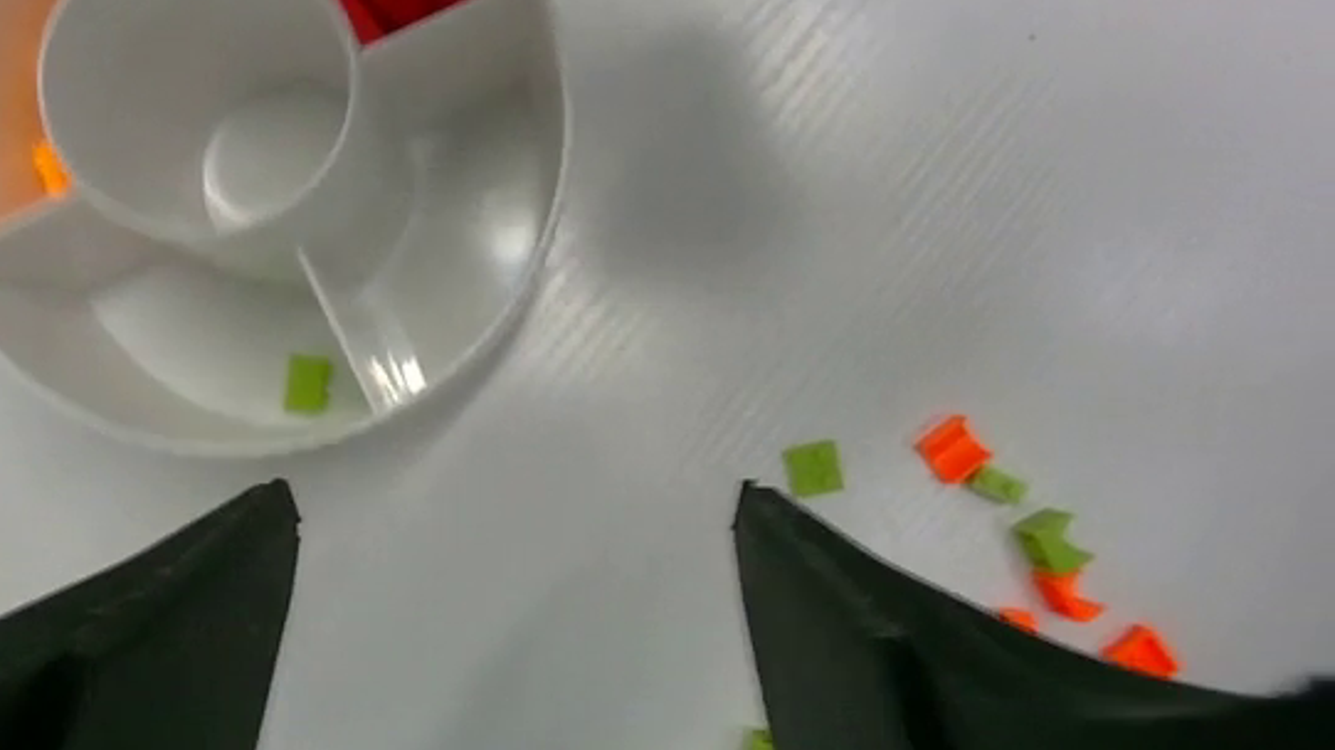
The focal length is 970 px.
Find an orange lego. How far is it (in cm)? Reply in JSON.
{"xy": [948, 447], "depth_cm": 30.6}
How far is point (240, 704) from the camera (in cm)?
12.5
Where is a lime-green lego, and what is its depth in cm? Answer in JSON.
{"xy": [307, 395], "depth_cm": 28.2}
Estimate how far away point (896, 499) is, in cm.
30.8
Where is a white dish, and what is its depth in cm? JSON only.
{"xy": [154, 309], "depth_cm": 28.5}
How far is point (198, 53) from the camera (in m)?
0.234
